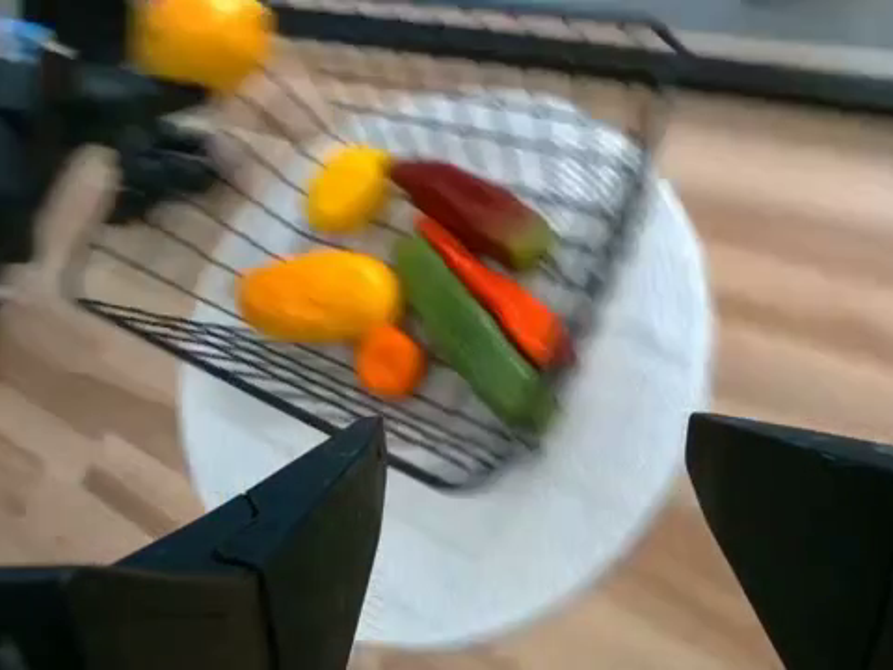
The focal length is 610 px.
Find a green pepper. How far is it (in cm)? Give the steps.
Position in the image: (469, 343)
Endpoints: (441, 358), (491, 316)
Apparent span = √((491 - 441)² + (358 - 316)²) = 65 px
Actual span ≈ 3.7 cm
Distance from the camera = focal length × actual span / apparent span = 610 × 3.7 / 65 = 34.7 cm
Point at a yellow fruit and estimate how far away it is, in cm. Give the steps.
Position in the image: (317, 298)
Endpoints: (319, 250), (319, 341)
Apparent span = 341 - 250 = 91 px
Actual span ≈ 5.8 cm
Distance from the camera = focal length × actual span / apparent span = 610 × 5.8 / 91 = 38.9 cm
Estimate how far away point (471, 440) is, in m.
0.365
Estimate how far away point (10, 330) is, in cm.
53.4
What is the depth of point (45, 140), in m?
0.251
